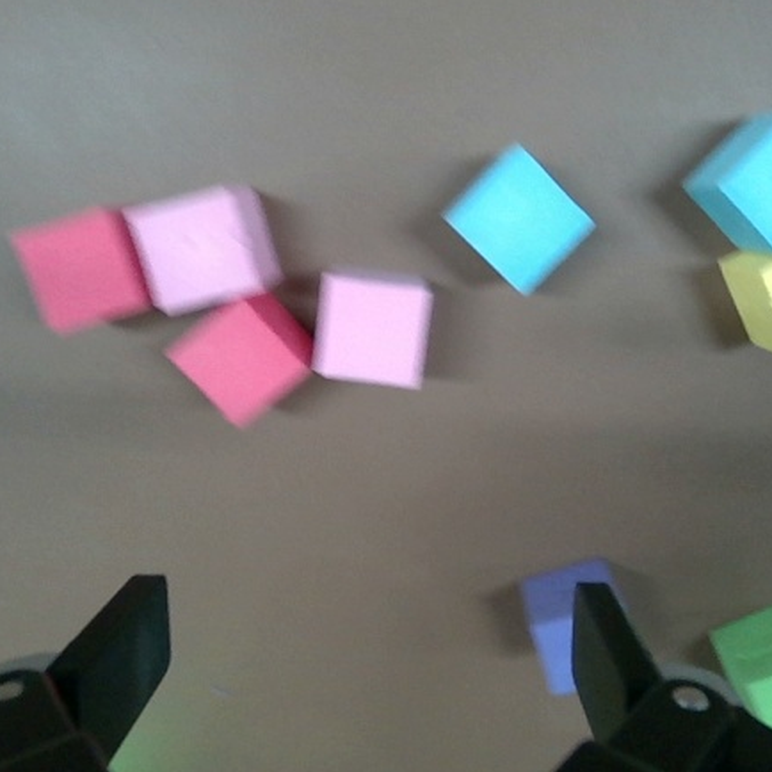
the light blue block near (x=771, y=184) lateral displacement relative to the gripper: Right: 214mm
jaw tip to the pink block near (x=205, y=246) distance: 292mm
the matte pink foam cube near (x=244, y=356) lateral position vs fingertips: Left: 93mm
Vertical direction from the gripper's centerline to the matte pink foam cube near (x=244, y=356) in wrist view: Up
in-hand camera vertical offset from the tool axis to the light blue block near (x=771, y=184): Up: 140mm
